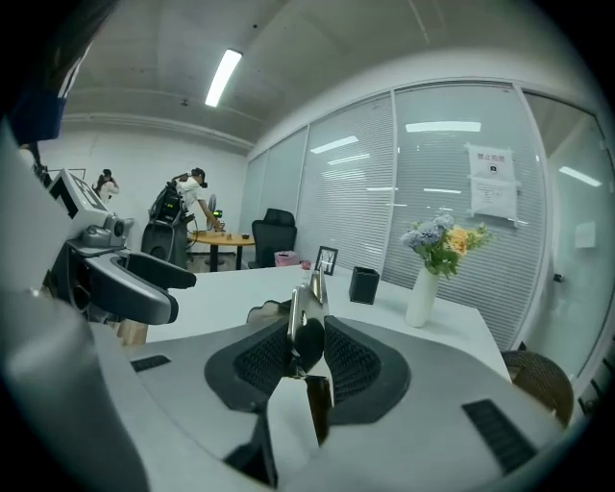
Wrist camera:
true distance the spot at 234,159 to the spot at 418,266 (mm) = 4044
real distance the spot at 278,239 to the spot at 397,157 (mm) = 1334
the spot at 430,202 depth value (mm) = 764
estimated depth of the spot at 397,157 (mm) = 893
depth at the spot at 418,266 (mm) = 822
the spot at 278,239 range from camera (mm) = 1547
